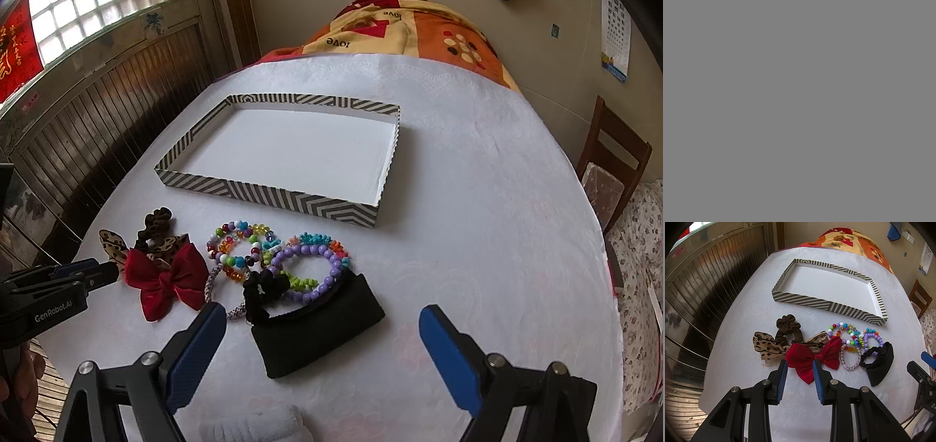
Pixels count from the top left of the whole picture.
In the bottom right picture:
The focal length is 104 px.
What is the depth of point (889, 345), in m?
0.187
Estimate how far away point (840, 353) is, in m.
0.200
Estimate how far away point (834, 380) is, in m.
0.078
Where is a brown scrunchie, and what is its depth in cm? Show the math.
Location: (787, 330)
Edges: (777, 332), (800, 327)
Size in the image = √((800 - 777)² + (332 - 327)²) = 24 px
Actual size ≈ 4.9 cm
Distance = focal length × actual size / size in the image = 104 × 4.9 / 24 = 21.2 cm
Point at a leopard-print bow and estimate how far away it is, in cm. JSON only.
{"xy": [768, 348], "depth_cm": 17.7}
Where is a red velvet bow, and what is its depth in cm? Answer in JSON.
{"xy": [809, 358], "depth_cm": 17.9}
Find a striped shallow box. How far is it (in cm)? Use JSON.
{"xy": [810, 302], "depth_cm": 24.6}
